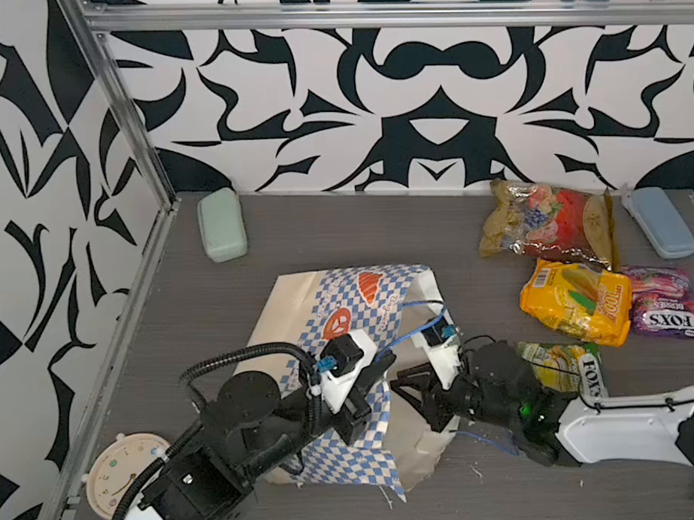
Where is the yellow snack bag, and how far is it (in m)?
(594, 303), 0.989 m
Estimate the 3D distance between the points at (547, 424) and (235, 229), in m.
0.730
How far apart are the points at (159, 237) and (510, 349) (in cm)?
87.7
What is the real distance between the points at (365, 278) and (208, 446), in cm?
31.7
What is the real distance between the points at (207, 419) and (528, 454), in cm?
37.9
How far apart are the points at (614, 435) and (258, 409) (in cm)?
35.6
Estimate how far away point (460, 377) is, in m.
0.771
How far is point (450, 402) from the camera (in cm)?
75.7
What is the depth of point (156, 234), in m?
1.243
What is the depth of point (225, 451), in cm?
52.1
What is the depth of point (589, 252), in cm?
106.8
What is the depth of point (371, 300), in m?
0.769
